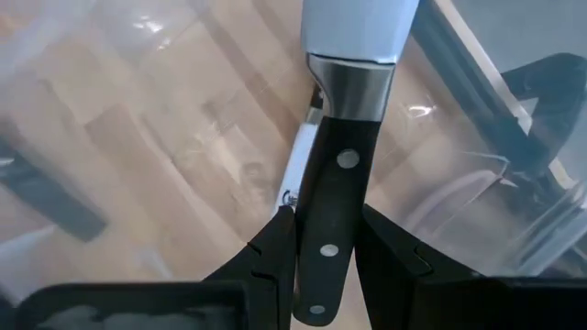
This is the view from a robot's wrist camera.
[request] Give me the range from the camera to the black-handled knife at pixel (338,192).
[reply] about 8.4 cm
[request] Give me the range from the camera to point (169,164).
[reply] about 26.0 cm
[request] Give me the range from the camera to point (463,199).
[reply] about 26.7 cm
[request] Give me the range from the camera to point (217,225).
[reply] about 26.3 cm
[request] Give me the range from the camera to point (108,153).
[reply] about 25.8 cm
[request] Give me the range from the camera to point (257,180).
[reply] about 26.2 cm
